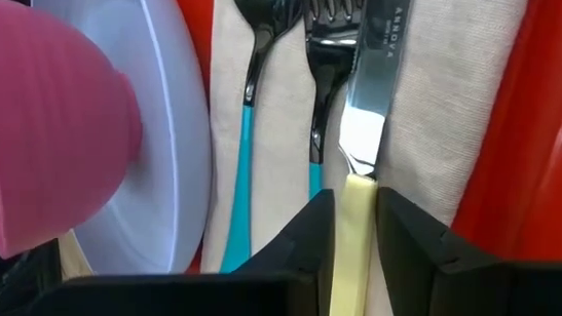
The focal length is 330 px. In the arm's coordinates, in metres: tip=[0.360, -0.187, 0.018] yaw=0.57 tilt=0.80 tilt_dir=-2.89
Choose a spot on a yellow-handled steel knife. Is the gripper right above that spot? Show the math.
Yellow-handled steel knife: at (365, 113)
Spot straight below the gripper: (356, 200)
Offset right in the image ≈ -0.001 m
Offset up in the image ≈ 0.029 m
Image right, in the arm's axes = (cos(yaw), sin(yaw)) = (cos(0.57), sin(0.57)) = (0.842, 0.540)
Image up, in the arm's axes = (-sin(yaw), cos(yaw)) = (-0.540, 0.842)
Move = offset right × image right + offset up × image up = -0.001 × (0.842, 0.540) + 0.029 × (-0.540, 0.842) = (-0.017, 0.024) m
New position = tip + move = (0.360, -0.187) + (-0.017, 0.024) = (0.343, -0.163) m
Length of the move = √((-0.017)² + 0.024²) = 0.029 m
Lined up (within 0.02 m)? 0.029 ≥ 0.02, so no
